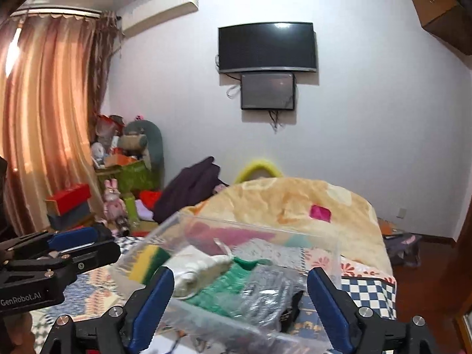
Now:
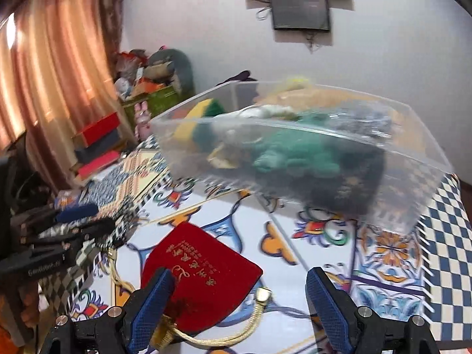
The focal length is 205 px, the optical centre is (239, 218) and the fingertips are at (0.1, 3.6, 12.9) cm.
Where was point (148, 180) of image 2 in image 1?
[110, 301]
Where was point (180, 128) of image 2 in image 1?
[133, 272]
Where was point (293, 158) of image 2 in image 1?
[211, 324]
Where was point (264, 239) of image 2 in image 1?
out of view
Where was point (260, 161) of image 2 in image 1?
[190, 318]
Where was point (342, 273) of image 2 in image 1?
out of view
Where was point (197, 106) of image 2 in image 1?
[145, 252]
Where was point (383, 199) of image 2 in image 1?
[287, 346]
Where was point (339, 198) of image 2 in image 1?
[248, 348]
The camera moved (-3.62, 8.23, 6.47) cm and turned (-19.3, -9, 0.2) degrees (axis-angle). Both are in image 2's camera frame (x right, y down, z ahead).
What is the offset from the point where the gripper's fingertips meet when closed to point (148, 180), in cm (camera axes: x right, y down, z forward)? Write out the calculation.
Match in image 1: (110, 301)
Lens distortion: too large to triangulate
Depth by eye ≈ 24.1 cm
Right of the camera ≈ -11.6 cm
Down from the camera ≈ -4.9 cm
Offset = (right, down, depth) - fingertips = (-11.6, -4.9, 24.1) - (0.1, 3.6, 12.9) = (-11.7, -8.5, 11.2) cm
Between the fingers? no
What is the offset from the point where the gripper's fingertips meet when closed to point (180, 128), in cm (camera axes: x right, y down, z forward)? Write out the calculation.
Match in image 1: (133, 272)
Lens distortion: too large to triangulate
Depth by eye ≈ 16.2 cm
Right of the camera ≈ -5.1 cm
Down from the camera ≈ -7.9 cm
Offset = (right, down, depth) - fingertips = (-5.1, -7.9, 16.2) - (0.1, 3.6, 12.9) = (-5.2, -11.5, 3.3) cm
Between the fingers? no
